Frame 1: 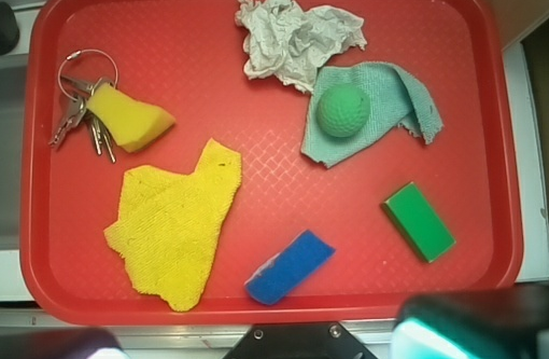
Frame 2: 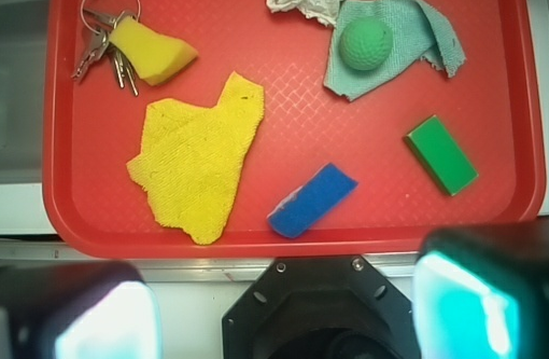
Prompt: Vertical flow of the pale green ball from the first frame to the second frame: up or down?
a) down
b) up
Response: b

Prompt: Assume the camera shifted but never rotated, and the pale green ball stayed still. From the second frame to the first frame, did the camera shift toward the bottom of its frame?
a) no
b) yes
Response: a

